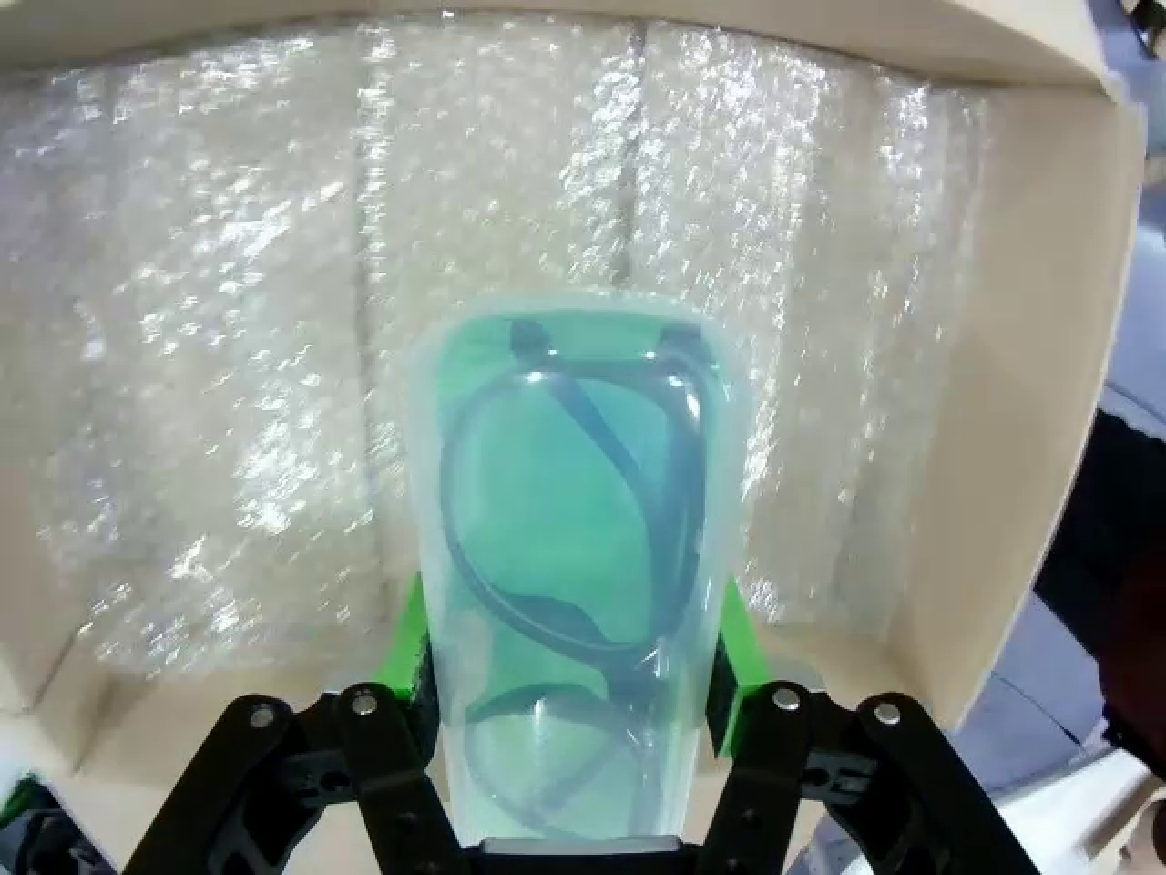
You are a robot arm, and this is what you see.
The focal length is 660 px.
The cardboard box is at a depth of 0.193 meters.
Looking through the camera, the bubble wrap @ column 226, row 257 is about 0.197 meters away.
